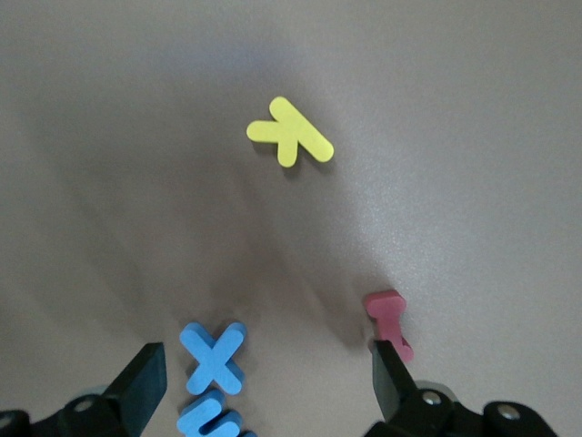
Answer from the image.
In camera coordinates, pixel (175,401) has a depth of 167 millimeters.
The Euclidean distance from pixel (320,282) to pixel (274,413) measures 68 millimeters.
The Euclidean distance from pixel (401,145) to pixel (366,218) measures 35 millimeters.
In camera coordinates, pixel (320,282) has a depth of 159 millimeters.
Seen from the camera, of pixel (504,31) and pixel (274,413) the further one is pixel (274,413).
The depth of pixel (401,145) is 151 millimeters.
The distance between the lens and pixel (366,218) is 155 millimeters.
